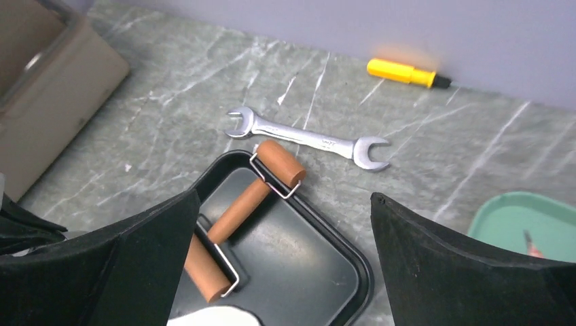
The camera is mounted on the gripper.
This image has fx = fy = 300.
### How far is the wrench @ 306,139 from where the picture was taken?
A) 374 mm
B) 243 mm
A

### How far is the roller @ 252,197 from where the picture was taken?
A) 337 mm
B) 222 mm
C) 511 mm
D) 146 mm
A

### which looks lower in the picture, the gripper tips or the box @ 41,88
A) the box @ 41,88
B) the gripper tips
B

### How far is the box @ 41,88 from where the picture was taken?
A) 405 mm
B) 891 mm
A

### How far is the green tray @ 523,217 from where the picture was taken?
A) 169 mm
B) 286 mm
B

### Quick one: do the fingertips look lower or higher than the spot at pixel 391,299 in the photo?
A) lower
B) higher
B

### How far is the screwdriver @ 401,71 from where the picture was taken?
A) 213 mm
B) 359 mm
B

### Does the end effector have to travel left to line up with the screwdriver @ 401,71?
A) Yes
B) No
B

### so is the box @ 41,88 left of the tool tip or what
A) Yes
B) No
A

